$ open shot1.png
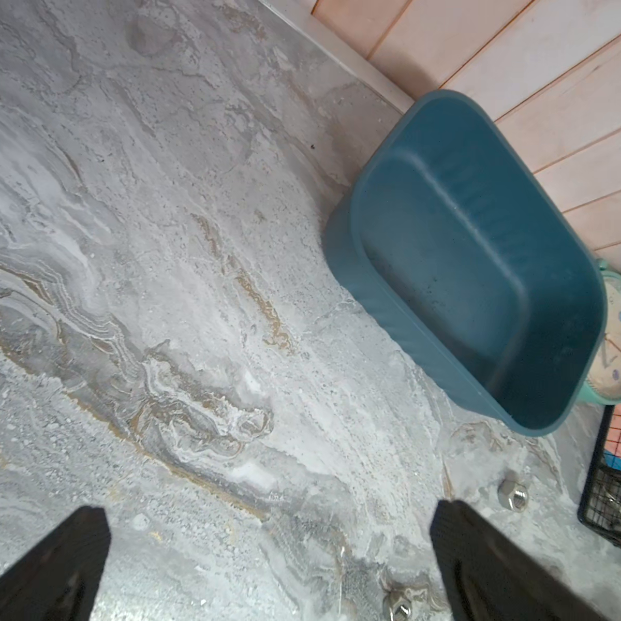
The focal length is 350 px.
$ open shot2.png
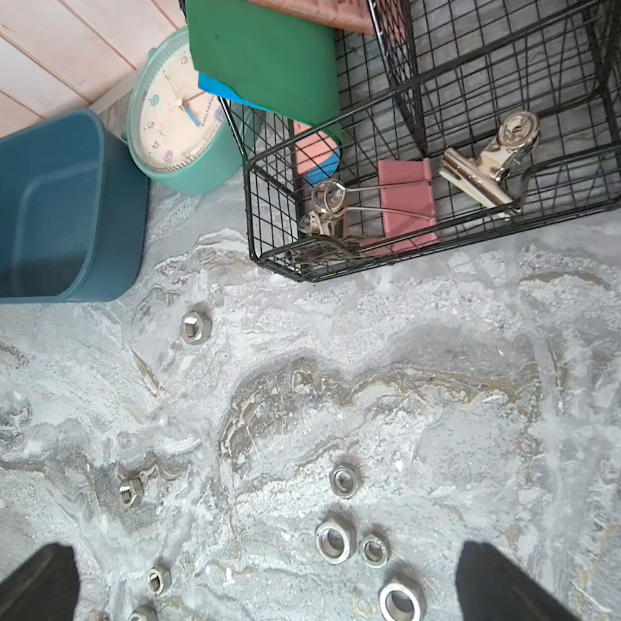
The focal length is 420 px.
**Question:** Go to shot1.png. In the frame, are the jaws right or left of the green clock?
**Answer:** left

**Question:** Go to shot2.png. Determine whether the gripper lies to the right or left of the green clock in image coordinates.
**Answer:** right

